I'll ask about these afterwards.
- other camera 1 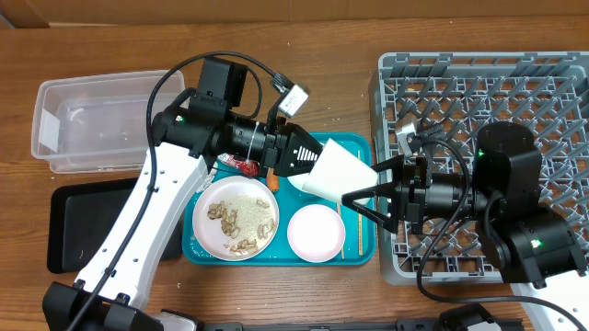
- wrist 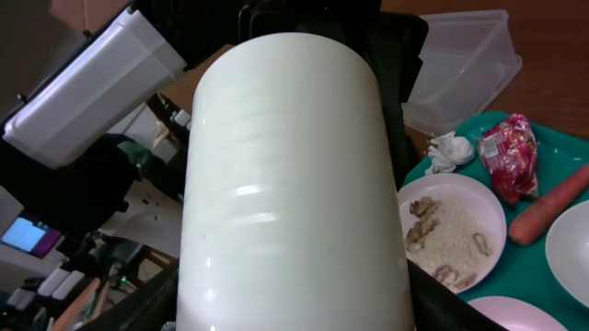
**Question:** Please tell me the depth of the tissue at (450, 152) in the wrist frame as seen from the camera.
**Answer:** ~45.8 cm.

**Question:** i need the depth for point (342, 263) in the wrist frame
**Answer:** ~6.0 cm.

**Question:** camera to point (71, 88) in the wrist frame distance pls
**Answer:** ~22.9 cm.

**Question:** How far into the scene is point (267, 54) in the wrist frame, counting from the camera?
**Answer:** ~7.8 cm.

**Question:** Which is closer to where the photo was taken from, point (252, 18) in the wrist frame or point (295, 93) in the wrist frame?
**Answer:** Point (295, 93) in the wrist frame.

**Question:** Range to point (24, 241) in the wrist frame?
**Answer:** ~250.7 cm.

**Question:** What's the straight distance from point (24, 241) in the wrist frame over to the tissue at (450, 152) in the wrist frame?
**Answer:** ~331.3 cm.

